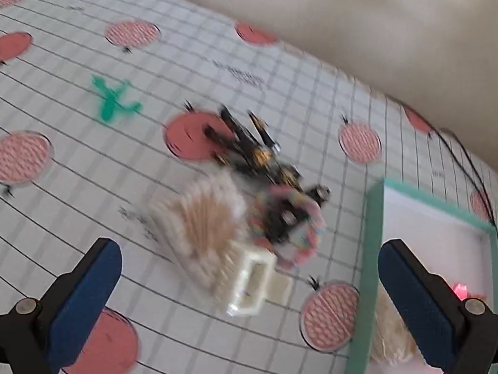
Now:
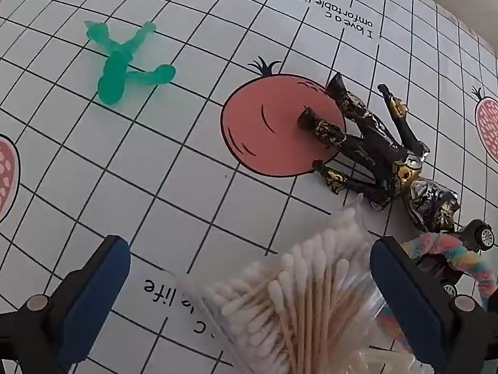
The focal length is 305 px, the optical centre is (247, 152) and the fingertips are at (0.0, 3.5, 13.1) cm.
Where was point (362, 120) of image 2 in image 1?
[238, 131]
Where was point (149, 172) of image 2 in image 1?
[125, 156]
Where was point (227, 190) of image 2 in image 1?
[166, 167]
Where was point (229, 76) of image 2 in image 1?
[170, 112]
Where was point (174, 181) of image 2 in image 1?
[138, 161]
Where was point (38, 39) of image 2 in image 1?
[60, 83]
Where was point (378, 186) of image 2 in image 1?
[247, 164]
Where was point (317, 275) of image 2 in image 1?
[205, 196]
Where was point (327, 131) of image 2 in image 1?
[219, 138]
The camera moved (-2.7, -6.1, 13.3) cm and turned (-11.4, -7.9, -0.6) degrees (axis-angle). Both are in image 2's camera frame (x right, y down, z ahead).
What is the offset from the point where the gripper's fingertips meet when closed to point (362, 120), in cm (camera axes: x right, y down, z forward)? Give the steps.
Match in image 1: (238, 131)
Lens distortion: too large to triangulate
Estimated depth ≈ 14.5 cm
Right of the camera ≈ 5.8 cm
Down from the camera ≈ -1.6 cm
From the fingertips = (right, down, depth) − fingertips = (5.8, -1.6, 14.5) − (0.0, 3.5, 13.1) = (5.8, -5.1, 1.4) cm
Would closing now pinch that exact spot? no
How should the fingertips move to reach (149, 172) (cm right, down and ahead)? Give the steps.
Match in image 1: (125, 156)
Lens distortion: small
With the camera's turn undone = (125, 156) rotated by (11.4, 7.9, 0.6) degrees = (170, 95)
Disparity in y = 95 − 172 = -77 px
Pixels from centre = 95 − 152 = -57 px
Depth = (focal length × move down − pixels from centre × move ahead) / disparity = (305 × (-6.1) − (-57) × 13.3) / (-77) = (-1860.5 − (-758.1)) / (-77) = -1102.4 / (-77) = 14.3 cm
Right of the camera ≈ -4.8 cm
Down from the camera ≈ 1.0 cm
From the fingertips = (right, down, depth) − fingertips = (-4.8, 1.0, 14.3) − (0.0, 3.5, 13.1) = (-4.8, -2.5, 1.2) cm
Would closing now pinch that exact spot? no
